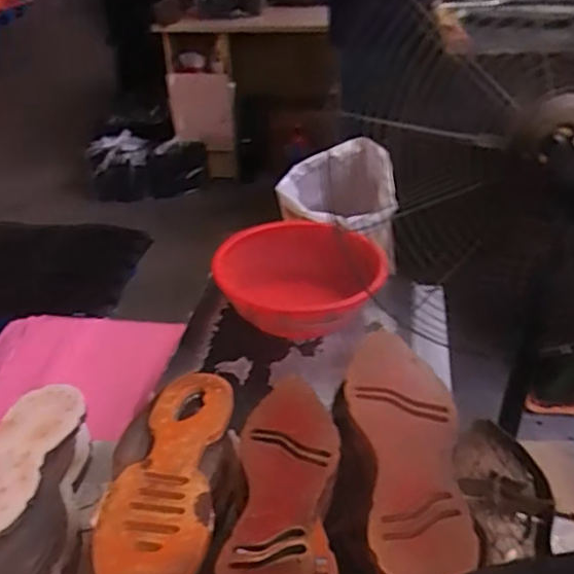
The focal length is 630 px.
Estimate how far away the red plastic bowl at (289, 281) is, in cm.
157.1
